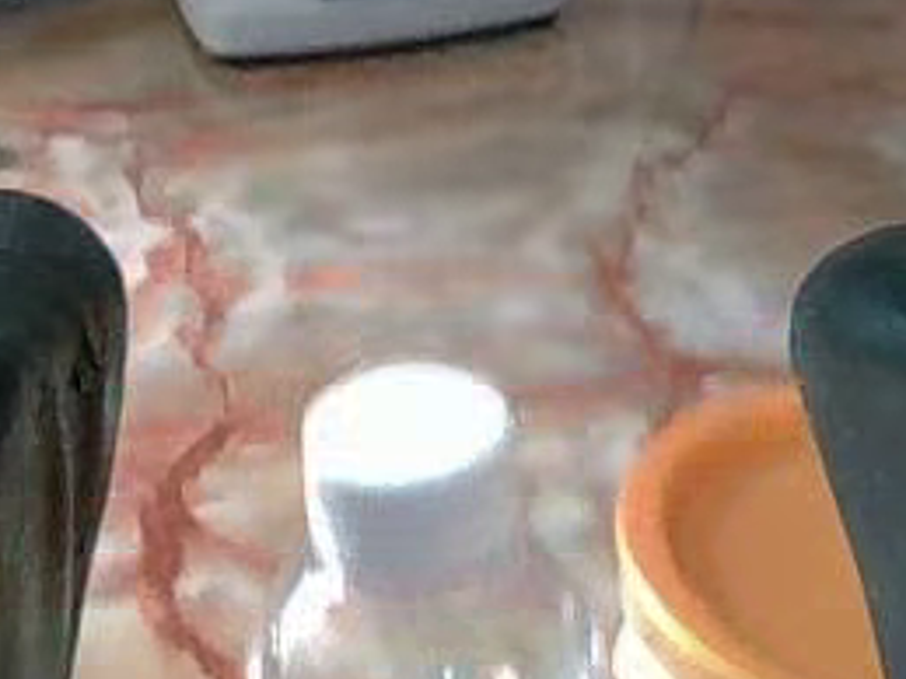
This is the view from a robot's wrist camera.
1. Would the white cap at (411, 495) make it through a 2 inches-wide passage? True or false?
true
